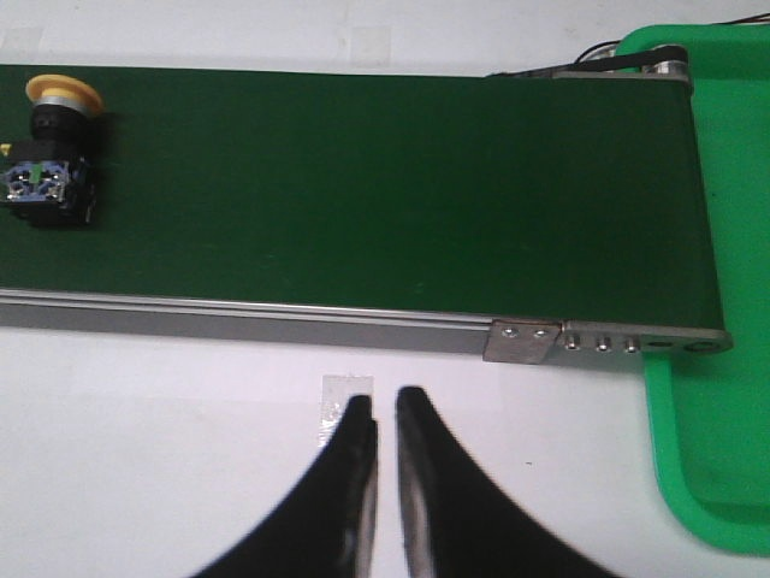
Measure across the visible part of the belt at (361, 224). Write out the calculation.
True span: about 16.2 cm
Opposite edges: (356, 76), (366, 346)
Span in the image = sqrt((366 - 356)^2 + (346 - 76)^2) = 270 px
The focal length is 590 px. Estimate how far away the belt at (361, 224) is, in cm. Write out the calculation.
Depth = focal length * true span / span in the image = 590 * 16.2 / 270 = 35.4 cm
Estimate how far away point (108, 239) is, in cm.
32.2
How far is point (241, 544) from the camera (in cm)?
6.6
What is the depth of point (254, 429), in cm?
34.8
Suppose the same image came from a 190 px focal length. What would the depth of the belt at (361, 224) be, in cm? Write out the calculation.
Depth = focal length * true span / span in the image = 190 * 16.2 / 270 = 11.4 cm
